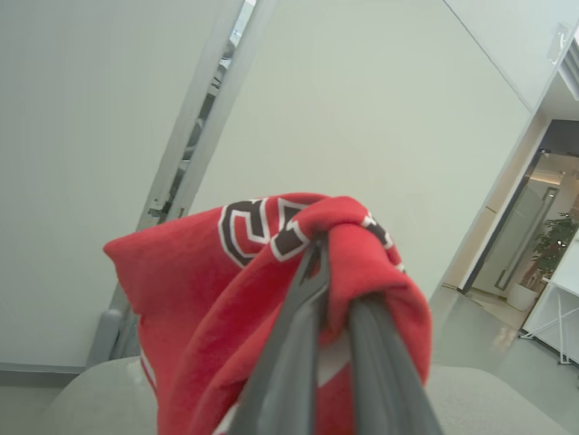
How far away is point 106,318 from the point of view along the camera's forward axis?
672 mm

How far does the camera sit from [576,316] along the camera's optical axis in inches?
97.38

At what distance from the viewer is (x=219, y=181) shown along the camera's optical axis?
66.7 cm

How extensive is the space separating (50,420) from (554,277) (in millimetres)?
3869

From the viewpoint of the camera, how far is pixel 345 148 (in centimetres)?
74.1

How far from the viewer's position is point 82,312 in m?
0.661

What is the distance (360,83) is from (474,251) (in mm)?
3555

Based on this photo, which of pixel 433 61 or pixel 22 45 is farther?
pixel 433 61

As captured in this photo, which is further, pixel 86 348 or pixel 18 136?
pixel 86 348

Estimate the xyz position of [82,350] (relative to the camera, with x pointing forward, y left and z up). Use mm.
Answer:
(685, 448, -289)

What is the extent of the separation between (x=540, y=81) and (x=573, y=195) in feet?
11.238

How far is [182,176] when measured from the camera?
648 mm

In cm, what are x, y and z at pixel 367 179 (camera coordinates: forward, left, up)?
(79.5, -21.6, 10.4)

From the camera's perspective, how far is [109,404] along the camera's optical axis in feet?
1.118

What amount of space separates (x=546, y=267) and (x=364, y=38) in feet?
13.614

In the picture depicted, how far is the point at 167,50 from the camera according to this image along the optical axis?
21.87 inches

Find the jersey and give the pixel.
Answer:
(192,284)

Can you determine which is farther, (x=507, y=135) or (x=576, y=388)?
(x=576, y=388)
